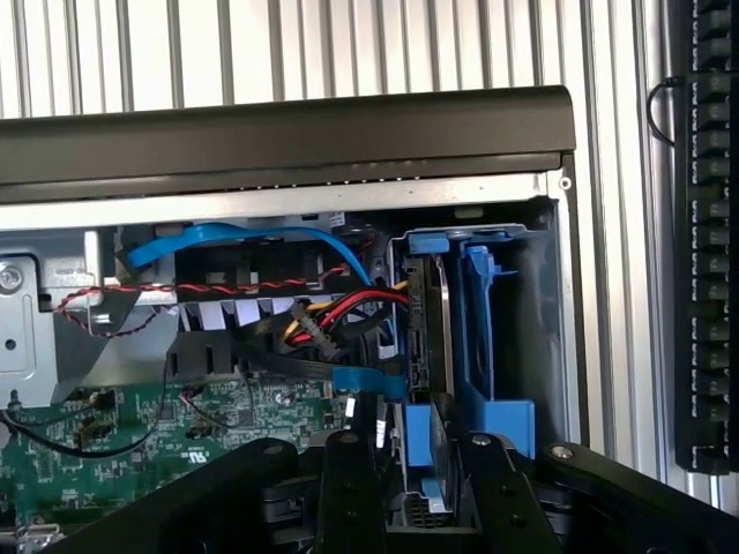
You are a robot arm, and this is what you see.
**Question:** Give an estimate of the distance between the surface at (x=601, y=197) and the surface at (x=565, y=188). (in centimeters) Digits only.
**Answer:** 20.6

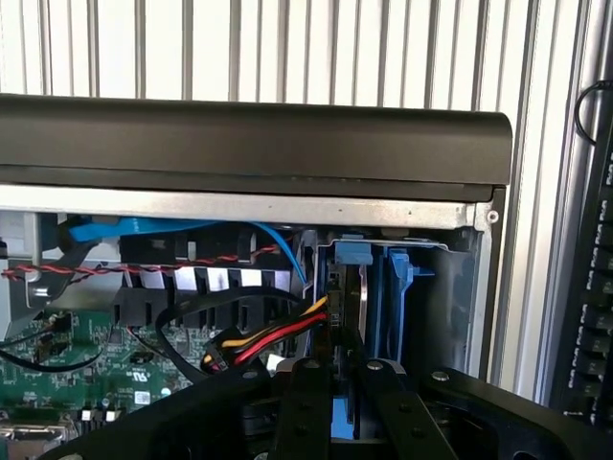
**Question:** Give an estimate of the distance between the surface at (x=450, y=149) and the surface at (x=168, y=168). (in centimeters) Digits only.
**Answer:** 11.4

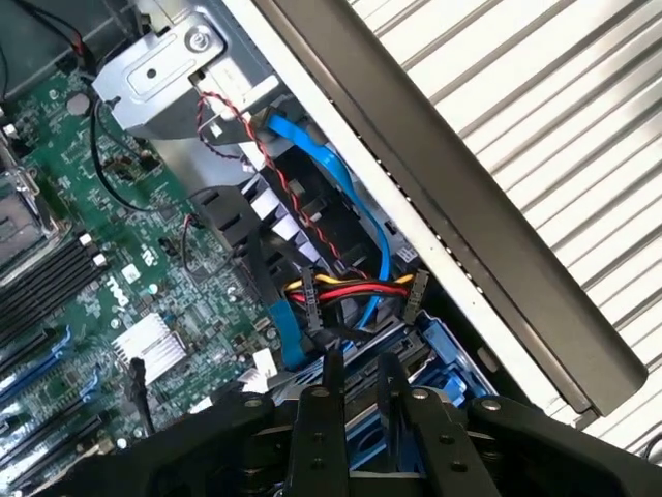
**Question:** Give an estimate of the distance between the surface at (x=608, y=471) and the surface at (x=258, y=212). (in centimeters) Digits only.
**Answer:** 21.6

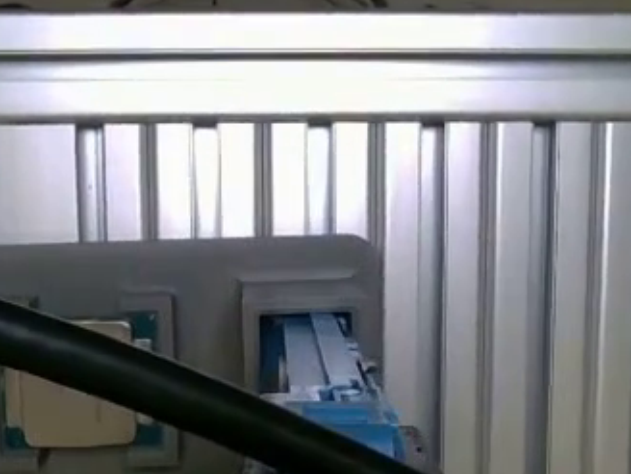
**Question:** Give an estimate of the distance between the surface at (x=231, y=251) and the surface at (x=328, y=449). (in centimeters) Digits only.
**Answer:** 17.7

